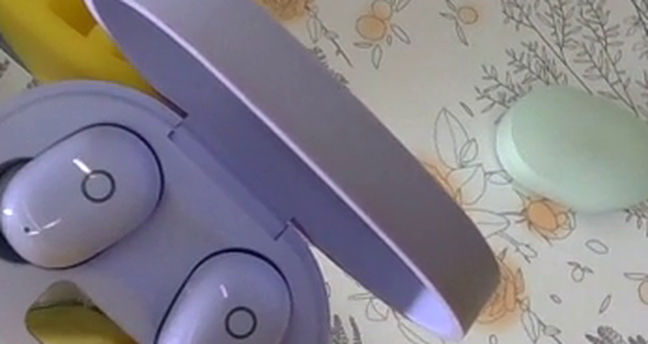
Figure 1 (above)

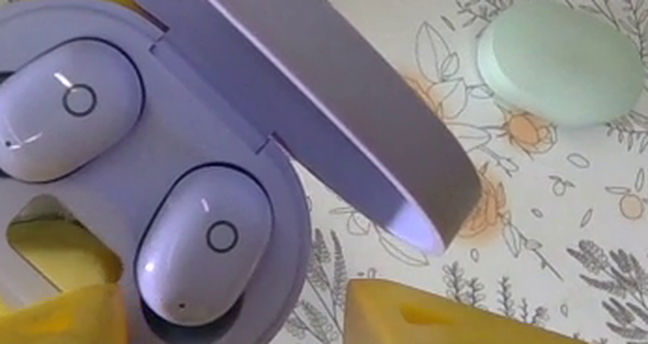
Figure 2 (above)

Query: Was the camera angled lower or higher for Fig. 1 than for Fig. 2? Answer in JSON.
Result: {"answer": "higher"}
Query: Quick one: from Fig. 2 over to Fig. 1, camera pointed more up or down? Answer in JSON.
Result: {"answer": "up"}
